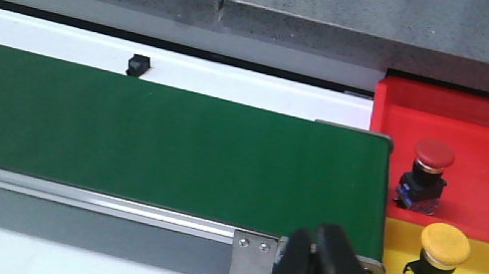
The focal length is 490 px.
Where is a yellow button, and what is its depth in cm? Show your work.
Position in the image: (444, 243)
Endpoints: (434, 223), (456, 265)
Size in pixels = √((456 − 434)² + (265 − 223)²) = 47 px
Real size ≈ 3.6 cm
Depth = focal length × real size / size in pixels = 490 × 3.6 / 47 = 37.5 cm
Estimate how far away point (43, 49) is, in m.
0.62
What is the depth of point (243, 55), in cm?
65.6
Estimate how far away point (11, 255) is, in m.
0.39
